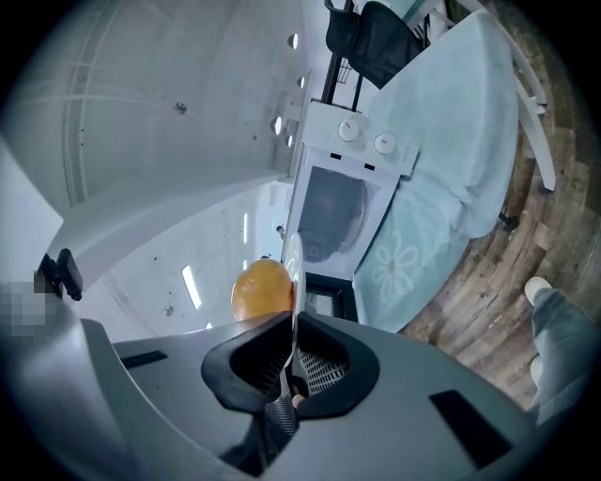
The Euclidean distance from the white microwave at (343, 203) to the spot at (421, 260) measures 21.3 cm.
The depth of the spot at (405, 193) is 27.5 cm.
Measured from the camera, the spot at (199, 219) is 321.6 cm away.
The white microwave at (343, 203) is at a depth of 33.6 cm.
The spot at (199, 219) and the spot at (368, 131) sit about 406.8 cm from each other.
